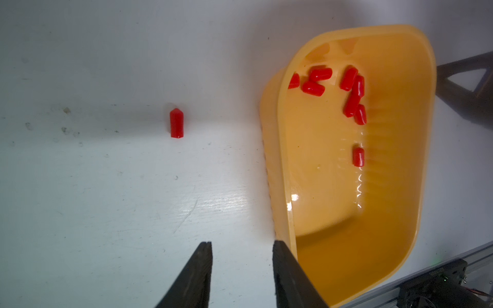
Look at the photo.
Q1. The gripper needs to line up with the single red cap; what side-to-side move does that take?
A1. Close to 6.0cm to the left.

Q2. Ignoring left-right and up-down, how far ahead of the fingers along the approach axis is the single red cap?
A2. I'd say 8.7cm.

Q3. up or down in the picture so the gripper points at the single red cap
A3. Up.

